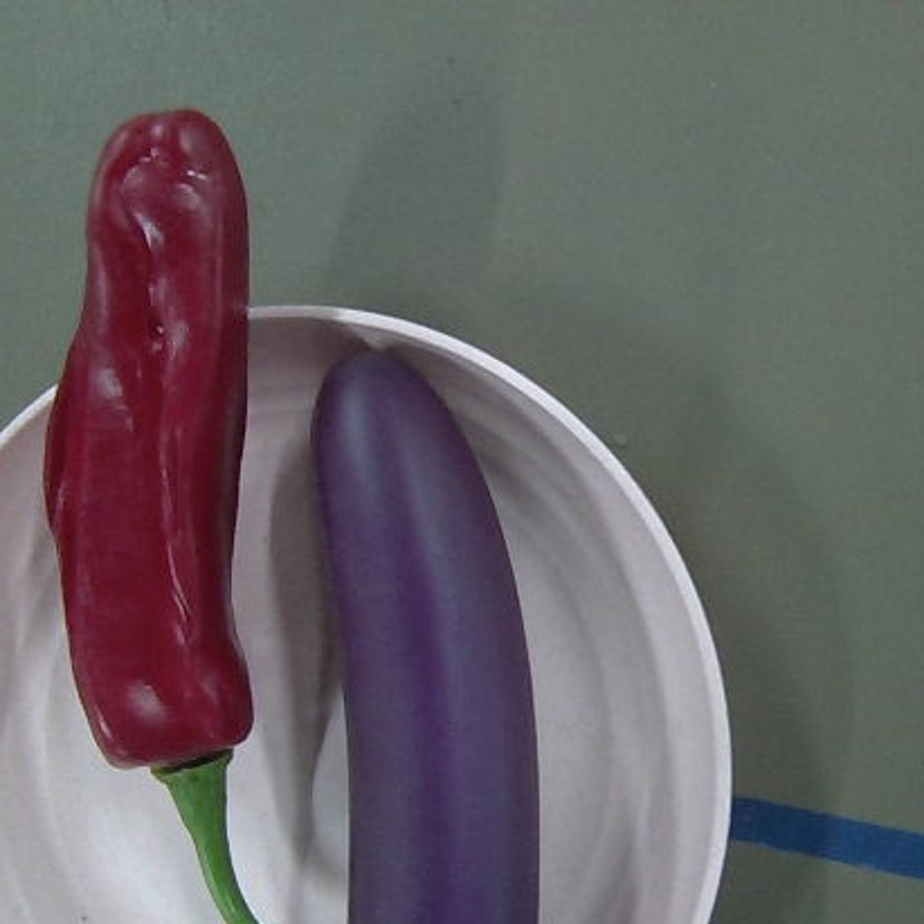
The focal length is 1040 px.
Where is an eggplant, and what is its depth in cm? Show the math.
Location: (417, 560)
Opposite edges: (347, 720), (534, 711)
Span in pixels = sqrt((534 - 347)^2 + (720 - 711)^2) = 187 px
True span ≈ 3.8 cm
Distance from the camera = focal length * true span / span in pixels = 1040 * 3.8 / 187 = 21.1 cm
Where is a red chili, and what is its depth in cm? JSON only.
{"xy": [147, 414], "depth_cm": 20.9}
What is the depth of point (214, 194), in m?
0.204
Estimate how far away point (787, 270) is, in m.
0.238
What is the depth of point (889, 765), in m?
0.231
